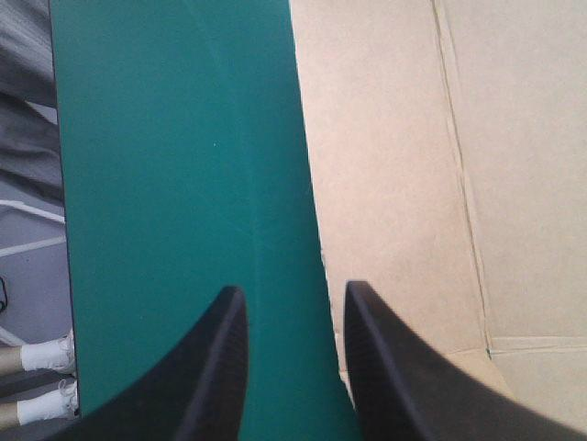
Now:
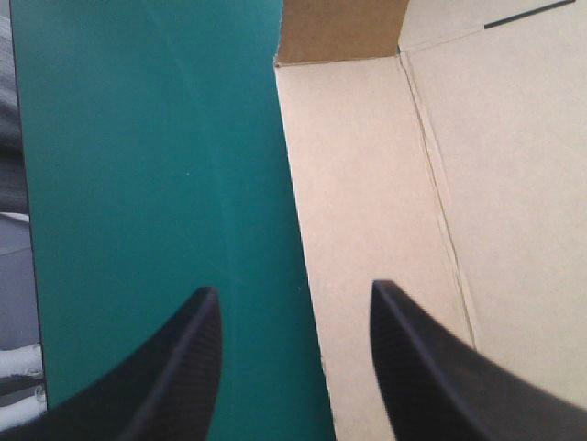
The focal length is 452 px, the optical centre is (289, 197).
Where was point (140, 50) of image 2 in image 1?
[171, 30]
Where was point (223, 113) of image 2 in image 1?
[249, 86]
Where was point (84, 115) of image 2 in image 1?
[117, 92]
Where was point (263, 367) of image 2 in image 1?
[286, 328]
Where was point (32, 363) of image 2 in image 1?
[57, 357]
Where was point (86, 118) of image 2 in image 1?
[118, 96]
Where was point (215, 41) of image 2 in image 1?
[242, 19]
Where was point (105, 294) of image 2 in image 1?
[134, 260]
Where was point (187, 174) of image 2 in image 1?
[214, 144]
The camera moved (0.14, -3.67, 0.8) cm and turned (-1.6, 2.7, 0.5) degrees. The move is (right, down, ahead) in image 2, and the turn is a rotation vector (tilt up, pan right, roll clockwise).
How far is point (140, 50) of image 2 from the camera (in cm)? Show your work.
Match in image 1: (171, 30)
Lens distortion: small
Without the rotation = (171, 30) rotated by (1.6, -2.7, -0.5) degrees = (145, 14)
Parallax in y = 14 − 50 = -36 px
Pixels from centre = 14 − 197 = -183 px
Depth = (focal length × move down − pixels from centre × move ahead) ÷ parallax = (452 × (-3.67) − (-183) × 0.8) ÷ (-36) = (-1658.84 − (-146.4)) ÷ (-36) = -1512.44 ÷ (-36) = 42.0 cm
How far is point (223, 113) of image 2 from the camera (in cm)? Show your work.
Match in image 1: (249, 86)
Lens distortion: small
Without the rotation = (249, 86) rotated by (1.6, -2.7, -0.5) degrees = (226, 72)
Parallax in y = 72 − 113 = -41 px
Pixels from centre = 72 − 197 = -125 px
Depth = (focal length × move down − pixels from centre × move ahead) ÷ parallax = (452 × (-3.67) − (-125) × 0.8) ÷ (-41) = (-1658.84 − (-100)) ÷ (-41) = -1558.84 ÷ (-41) = 38.0 cm
